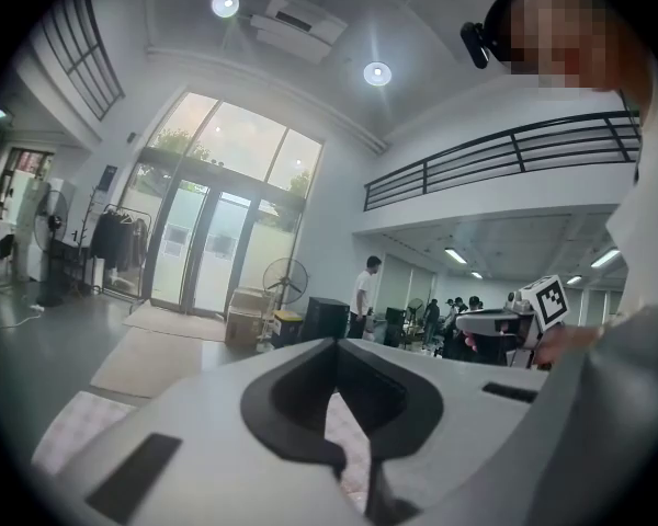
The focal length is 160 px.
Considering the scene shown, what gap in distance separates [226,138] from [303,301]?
359.5 cm

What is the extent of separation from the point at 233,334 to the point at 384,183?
4.010 meters

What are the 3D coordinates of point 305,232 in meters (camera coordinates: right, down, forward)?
(-0.463, -0.590, 3.162)

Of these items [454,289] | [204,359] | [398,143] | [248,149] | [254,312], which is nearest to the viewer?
[204,359]

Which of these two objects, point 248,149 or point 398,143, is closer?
point 248,149

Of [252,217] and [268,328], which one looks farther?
[252,217]

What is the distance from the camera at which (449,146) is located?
2089 mm

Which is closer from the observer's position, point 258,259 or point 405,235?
point 258,259

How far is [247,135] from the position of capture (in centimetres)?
265.8

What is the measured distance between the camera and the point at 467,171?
1776mm

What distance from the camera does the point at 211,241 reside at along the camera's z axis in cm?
258.5

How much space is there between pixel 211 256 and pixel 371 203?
3.462 meters

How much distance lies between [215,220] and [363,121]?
401.2 centimetres

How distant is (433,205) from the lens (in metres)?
2.046

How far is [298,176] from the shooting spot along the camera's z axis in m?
3.304

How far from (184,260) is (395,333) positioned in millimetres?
4476

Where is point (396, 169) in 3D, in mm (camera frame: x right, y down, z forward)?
(1452, -2027, 3096)

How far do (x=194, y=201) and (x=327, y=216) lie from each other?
2569 mm

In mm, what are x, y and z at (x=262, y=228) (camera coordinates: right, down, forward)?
(-1288, -666, 3032)

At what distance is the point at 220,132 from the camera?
93.45 inches

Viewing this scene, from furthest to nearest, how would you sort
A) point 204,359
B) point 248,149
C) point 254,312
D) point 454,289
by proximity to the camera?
point 454,289 → point 248,149 → point 254,312 → point 204,359

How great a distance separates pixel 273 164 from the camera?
3.016 metres

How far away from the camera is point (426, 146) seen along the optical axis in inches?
99.56
